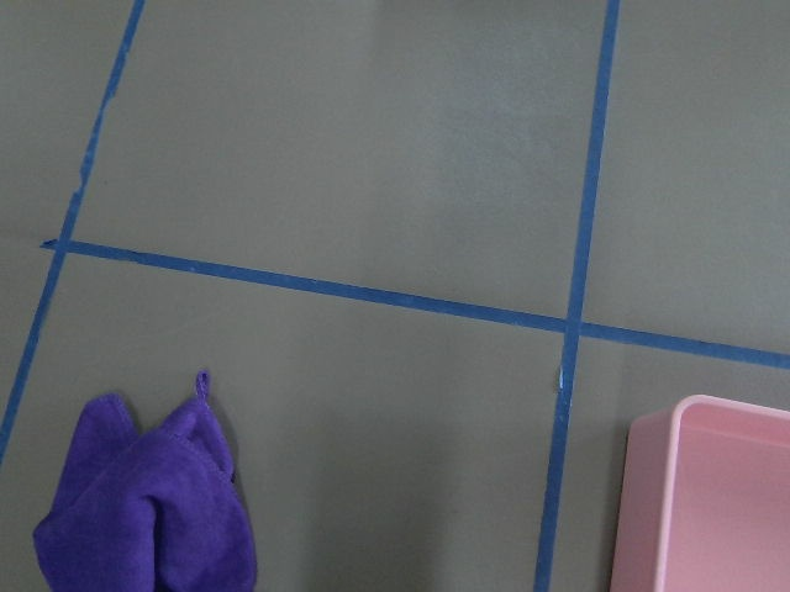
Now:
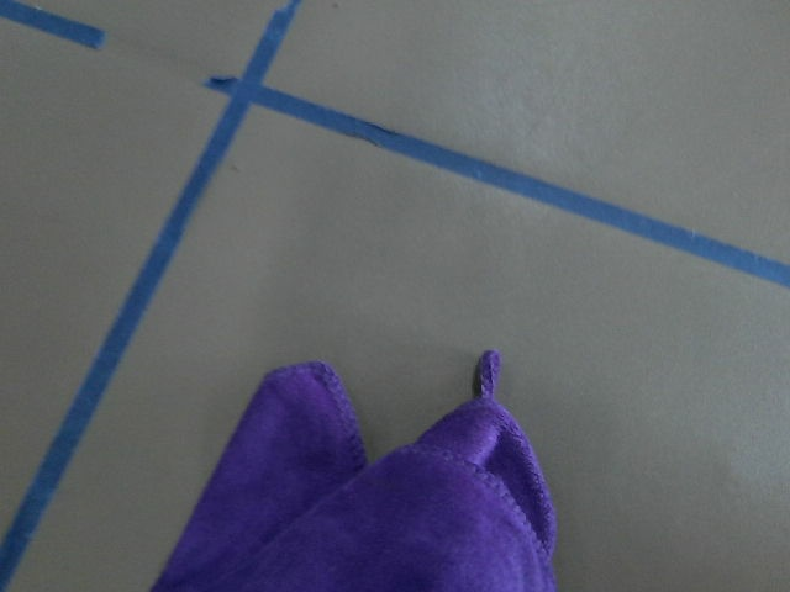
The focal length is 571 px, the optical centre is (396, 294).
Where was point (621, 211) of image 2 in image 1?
[275, 274]
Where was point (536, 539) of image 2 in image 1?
[214, 467]
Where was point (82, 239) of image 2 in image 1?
out of view
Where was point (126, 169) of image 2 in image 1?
[6, 305]
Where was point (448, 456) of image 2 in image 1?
[162, 432]
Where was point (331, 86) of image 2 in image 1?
[108, 233]
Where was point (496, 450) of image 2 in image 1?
[196, 425]
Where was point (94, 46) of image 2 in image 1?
out of view
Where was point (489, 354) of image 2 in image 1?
[199, 373]
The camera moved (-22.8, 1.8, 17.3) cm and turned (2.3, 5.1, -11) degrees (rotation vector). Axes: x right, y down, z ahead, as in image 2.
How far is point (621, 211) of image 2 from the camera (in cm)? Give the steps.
Same point in image 1: (275, 274)
Lens distortion: small
Without the rotation = (275, 274) rotated by (-2.3, -5.1, 11) degrees = (225, 268)
Parallax in x = 225 − 621 = -396 px
Pixels from centre = 225 − 396 = -171 px
Depth = (focal length × move right − pixels from centre × move ahead) / parallax = (571 × (-22.8) − (-171) × 17.3) / (-396) = (-13018.8 − (-2958.3)) / (-396) = -10060.5 / (-396) = 25.4 cm
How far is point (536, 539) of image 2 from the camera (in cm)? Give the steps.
Same point in image 1: (214, 467)
Lens distortion: small
Without the rotation = (214, 467) rotated by (-2.3, -5.1, 11) degrees = (120, 454)
Parallax in x = 120 − 536 = -416 px
Pixels from centre = 120 − 396 = -276 px
Depth = (focal length × move right − pixels from centre × move ahead) / parallax = (571 × (-22.8) − (-276) × 17.3) / (-416) = (-13018.8 − (-4774.8)) / (-416) = -8244 / (-416) = 19.8 cm
